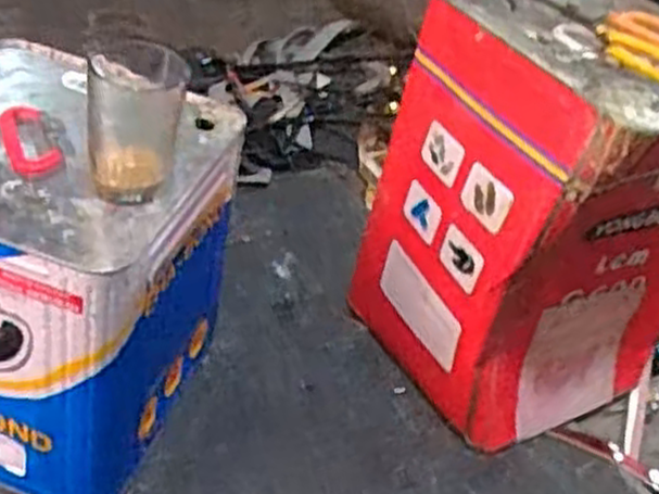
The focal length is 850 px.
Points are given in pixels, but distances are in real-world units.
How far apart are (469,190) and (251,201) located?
390 millimetres

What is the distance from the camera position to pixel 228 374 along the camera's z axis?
0.818m

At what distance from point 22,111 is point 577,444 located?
56.2cm

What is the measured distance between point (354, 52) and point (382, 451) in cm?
80.2

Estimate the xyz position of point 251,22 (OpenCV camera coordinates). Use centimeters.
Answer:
(-15.1, -43.3, 162.0)

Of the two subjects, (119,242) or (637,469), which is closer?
(119,242)

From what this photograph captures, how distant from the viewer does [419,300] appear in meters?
0.775

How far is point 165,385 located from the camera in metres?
0.725

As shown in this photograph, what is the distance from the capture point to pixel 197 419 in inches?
30.33

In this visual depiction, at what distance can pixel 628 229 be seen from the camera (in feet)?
2.335

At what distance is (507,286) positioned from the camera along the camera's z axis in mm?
672

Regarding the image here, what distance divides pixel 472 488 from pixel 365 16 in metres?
0.897

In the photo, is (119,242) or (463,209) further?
(463,209)

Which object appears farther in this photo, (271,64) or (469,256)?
(271,64)

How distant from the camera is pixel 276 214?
100.7 centimetres

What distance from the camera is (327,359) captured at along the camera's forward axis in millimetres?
846

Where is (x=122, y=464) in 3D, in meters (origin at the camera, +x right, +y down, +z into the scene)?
(-0.170, 0.177, 0.711)

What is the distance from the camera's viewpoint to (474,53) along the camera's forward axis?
66.2 centimetres

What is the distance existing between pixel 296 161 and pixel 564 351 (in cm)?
46.8

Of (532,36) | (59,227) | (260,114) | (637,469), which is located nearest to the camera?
(59,227)

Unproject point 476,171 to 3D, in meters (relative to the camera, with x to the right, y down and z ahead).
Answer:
(0.117, -0.061, 0.677)

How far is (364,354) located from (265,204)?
0.853 feet

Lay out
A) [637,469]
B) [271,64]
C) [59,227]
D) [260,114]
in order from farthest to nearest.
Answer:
[271,64] > [260,114] > [637,469] > [59,227]
